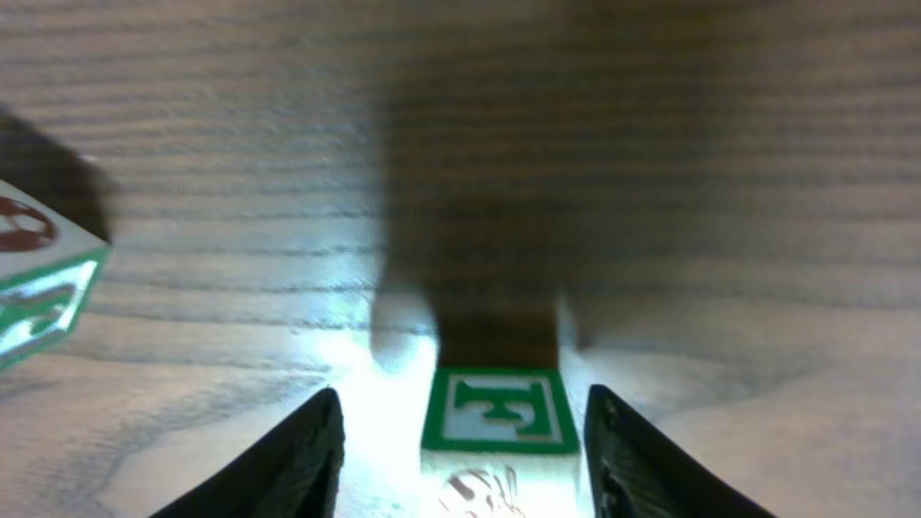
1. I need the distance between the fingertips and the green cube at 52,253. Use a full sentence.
The separation between the fingertips and the green cube at 52,253 measures 91 millimetres.
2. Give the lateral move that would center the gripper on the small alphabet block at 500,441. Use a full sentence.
In the left-right direction, the small alphabet block at 500,441 is displaced from the claw by 8 millimetres right.
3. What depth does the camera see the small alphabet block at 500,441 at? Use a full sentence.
The small alphabet block at 500,441 appears at a camera distance of 85 millimetres.
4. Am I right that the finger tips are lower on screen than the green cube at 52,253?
Yes.
